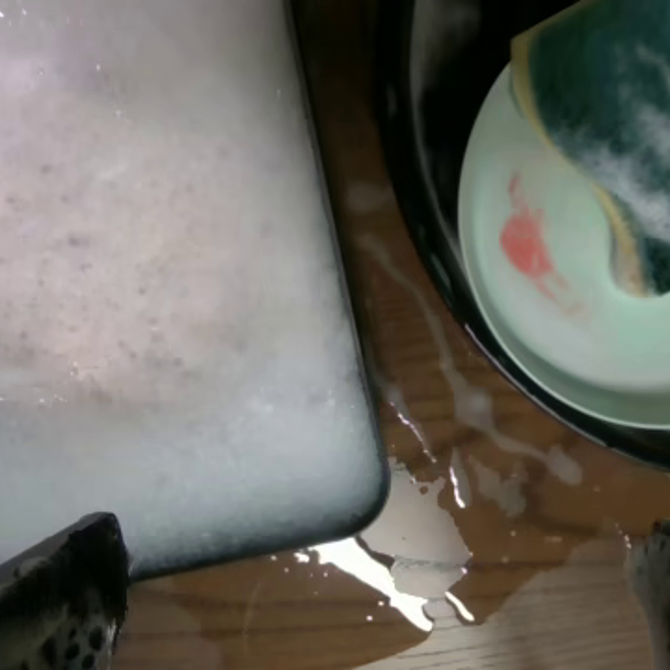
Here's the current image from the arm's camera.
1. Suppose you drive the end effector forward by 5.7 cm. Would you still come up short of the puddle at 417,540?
Yep
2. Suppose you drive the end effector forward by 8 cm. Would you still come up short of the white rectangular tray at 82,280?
Yep
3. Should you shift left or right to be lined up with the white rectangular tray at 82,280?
left
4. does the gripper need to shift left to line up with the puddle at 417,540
Nope
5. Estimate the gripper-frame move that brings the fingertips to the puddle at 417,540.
1.6 cm right, 13.9 cm down, 14.2 cm forward
